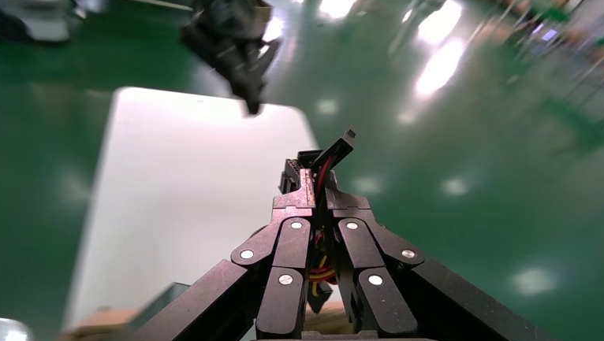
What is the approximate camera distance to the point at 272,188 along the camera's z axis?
30.94 inches

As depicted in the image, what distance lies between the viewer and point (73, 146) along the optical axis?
1.536 metres

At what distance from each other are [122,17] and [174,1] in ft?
1.362

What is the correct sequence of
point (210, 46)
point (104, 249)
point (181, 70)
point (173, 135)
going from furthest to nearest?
point (181, 70) > point (173, 135) > point (104, 249) > point (210, 46)

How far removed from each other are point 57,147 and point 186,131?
1061 millimetres

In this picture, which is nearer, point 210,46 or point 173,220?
point 210,46

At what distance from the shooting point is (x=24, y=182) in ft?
4.420

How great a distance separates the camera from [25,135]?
1.502 metres

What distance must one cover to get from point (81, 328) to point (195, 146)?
1.808 ft

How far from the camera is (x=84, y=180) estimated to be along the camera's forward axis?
1434 millimetres

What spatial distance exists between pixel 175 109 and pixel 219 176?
243 mm

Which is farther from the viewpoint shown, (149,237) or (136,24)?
(136,24)

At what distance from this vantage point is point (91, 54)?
79.63 inches

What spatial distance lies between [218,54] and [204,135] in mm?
511

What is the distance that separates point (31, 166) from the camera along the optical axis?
140.3 cm

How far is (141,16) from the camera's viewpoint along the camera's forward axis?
8.161 feet

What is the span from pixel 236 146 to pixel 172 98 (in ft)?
0.749

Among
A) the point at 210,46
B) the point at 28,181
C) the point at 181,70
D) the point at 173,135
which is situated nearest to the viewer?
the point at 210,46

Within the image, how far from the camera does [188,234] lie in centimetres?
65.1

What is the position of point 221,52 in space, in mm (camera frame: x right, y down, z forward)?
(-82, -121, 351)

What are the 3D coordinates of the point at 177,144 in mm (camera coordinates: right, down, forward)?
(-290, -60, 795)

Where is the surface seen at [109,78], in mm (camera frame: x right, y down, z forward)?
(-1094, -523, 1926)

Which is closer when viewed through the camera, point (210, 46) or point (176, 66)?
point (210, 46)
